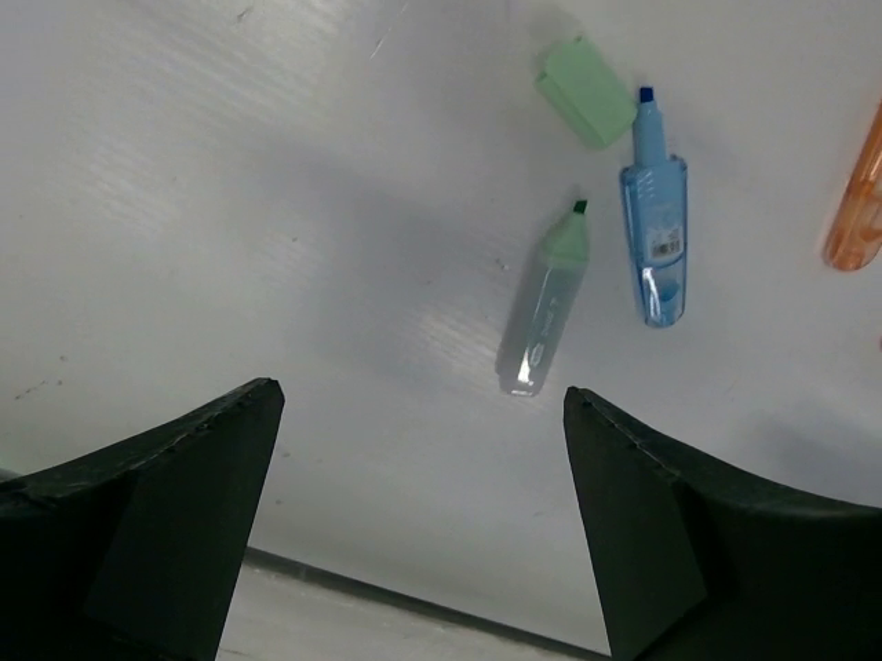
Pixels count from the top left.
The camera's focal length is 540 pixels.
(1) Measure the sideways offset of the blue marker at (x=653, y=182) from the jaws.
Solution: 9.6 cm right
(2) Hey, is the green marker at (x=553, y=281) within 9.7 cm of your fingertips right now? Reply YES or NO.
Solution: NO
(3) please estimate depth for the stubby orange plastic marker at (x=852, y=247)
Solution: around 25.6 cm
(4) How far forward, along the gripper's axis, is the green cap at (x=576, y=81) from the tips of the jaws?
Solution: around 12.3 cm
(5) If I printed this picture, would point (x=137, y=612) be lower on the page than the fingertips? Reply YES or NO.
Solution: YES
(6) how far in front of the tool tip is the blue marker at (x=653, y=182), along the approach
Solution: around 11.5 cm
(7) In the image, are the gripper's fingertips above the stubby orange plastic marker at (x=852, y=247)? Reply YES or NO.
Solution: NO
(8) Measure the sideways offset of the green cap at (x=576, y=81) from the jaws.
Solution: 5.7 cm right
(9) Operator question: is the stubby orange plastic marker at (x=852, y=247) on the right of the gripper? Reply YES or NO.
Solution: YES
